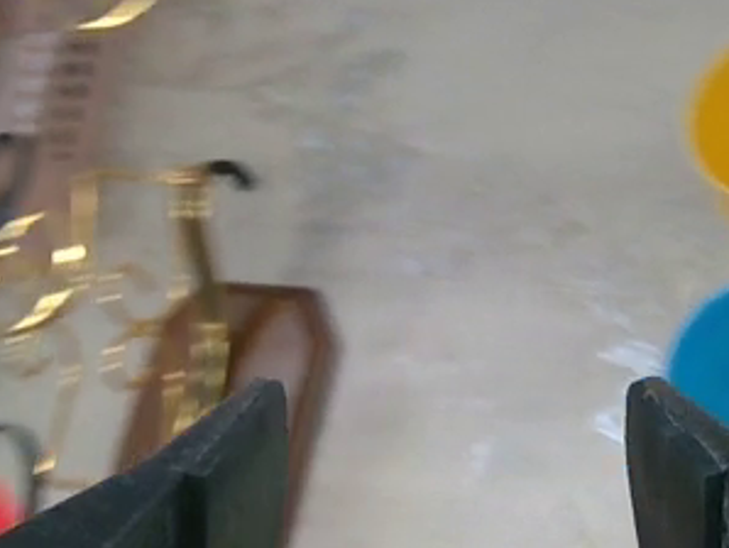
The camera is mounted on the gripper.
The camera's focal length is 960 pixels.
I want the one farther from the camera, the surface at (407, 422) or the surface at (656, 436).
The surface at (407, 422)
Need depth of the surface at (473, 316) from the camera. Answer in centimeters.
56.6 centimeters
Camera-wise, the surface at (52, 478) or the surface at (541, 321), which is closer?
The surface at (541, 321)
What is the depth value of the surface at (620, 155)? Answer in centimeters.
56.2 centimeters
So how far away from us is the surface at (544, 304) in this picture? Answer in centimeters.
54.8 centimeters
